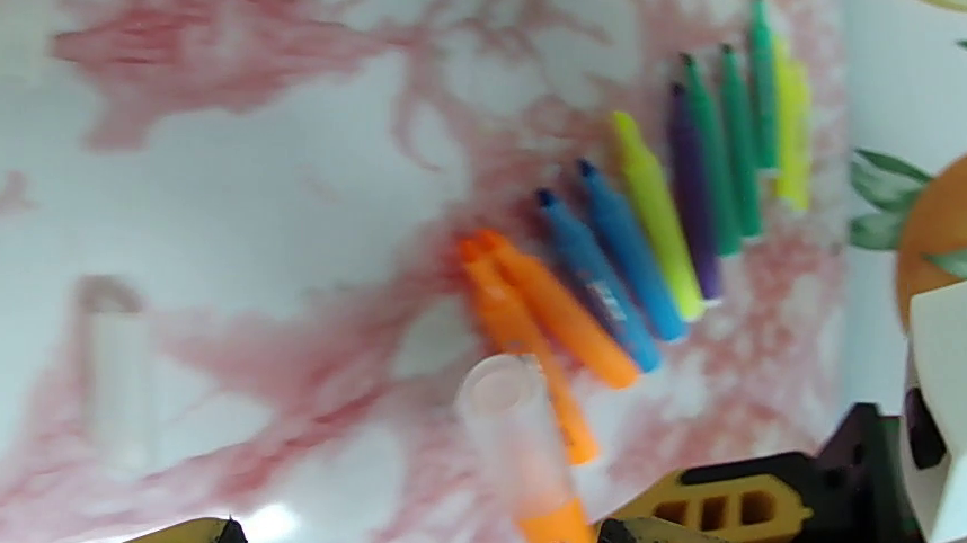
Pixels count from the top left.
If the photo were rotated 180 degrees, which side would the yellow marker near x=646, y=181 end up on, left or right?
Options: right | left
left
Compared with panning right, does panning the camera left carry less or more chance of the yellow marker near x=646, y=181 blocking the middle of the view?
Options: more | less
less
